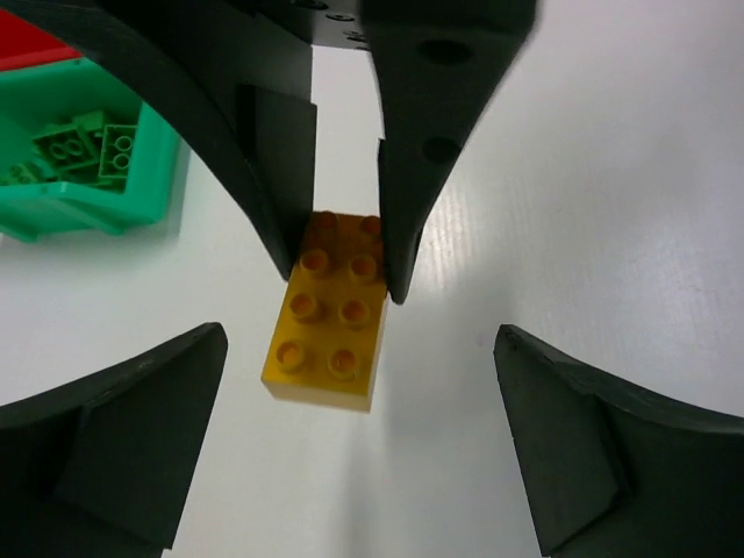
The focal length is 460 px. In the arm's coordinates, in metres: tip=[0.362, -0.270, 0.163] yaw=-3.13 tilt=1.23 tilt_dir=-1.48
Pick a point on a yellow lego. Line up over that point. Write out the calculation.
Yellow lego: at (321, 360)
Spot straight below the gripper: (420, 379)
Error right in the picture ≈ 0.003 m
Error up in the picture ≈ -0.017 m (measured parallel to the ground, though from here the point appears above the landing spot)
Picture right, in the arm's axes = (cos(yaw), sin(yaw)) = (cos(-3.13), sin(-3.13)) = (-1.000, -0.012)
Picture up, in the arm's axes = (-sin(yaw), cos(yaw)) = (0.012, -1.000)
Move = error right × picture right + error up × picture up = 0.003 × (-1.000, -0.012) + (-0.017) × (0.012, -1.000) = (-0.003, 0.017) m
New position = tip + move = (0.362, -0.270) + (-0.003, 0.017) = (0.359, -0.253) m
Distance to move = √((-0.003)² + 0.017²) = 0.017 m
Lined up already (within 0.02 m)? 0.017 < 0.02, so yes
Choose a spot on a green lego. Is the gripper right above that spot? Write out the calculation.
Green lego: at (117, 136)
Spot straight below the gripper: (420, 379)
Error right in the picture ≈ -0.252 m
Error up in the picture ≈ 0.213 m
Picture right, in the arm's axes = (cos(yaw), sin(yaw)) = (cos(-3.13), sin(-3.13)) = (-1.000, -0.012)
Picture up, in the arm's axes = (-sin(yaw), cos(yaw)) = (0.012, -1.000)
Move = error right × picture right + error up × picture up = -0.252 × (-1.000, -0.012) + 0.213 × (0.012, -1.000) = (0.255, -0.210) m
New position = tip + move = (0.362, -0.270) + (0.255, -0.210) = (0.617, -0.480) m
Distance to move = √(0.255² + (-0.210)²) = 0.330 m
Lined up (within 0.02 m)? 0.330 ≥ 0.02, so no
